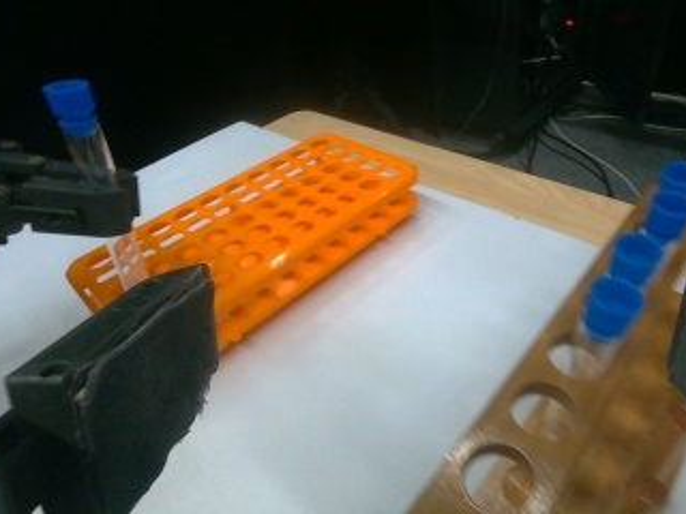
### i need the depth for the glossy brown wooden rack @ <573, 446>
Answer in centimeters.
About 15.3 centimeters

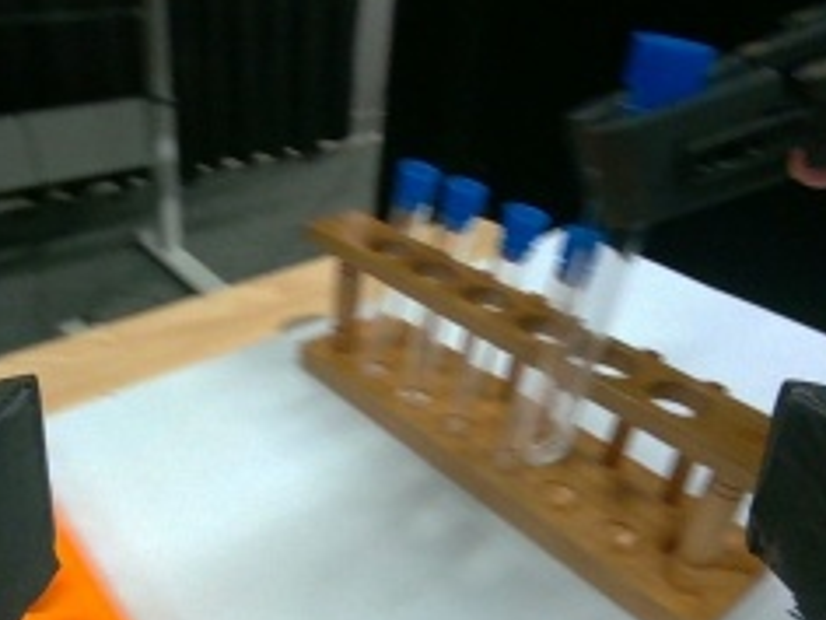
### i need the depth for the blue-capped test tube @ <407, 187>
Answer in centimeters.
About 33.9 centimeters

